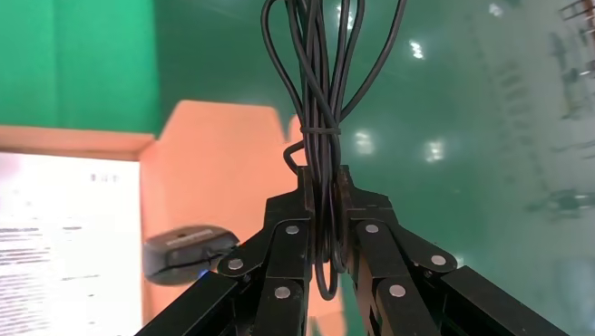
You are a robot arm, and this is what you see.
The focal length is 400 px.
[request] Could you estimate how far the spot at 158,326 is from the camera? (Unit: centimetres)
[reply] Approximately 8.0 centimetres.
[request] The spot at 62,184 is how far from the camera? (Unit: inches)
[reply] Approximately 15.3 inches.
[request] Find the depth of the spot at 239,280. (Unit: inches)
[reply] Approximately 3.8 inches.
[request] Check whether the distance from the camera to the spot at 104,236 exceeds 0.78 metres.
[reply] No.
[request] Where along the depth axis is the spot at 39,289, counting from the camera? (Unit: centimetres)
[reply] Approximately 35.5 centimetres.
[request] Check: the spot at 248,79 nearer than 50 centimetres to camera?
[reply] No.
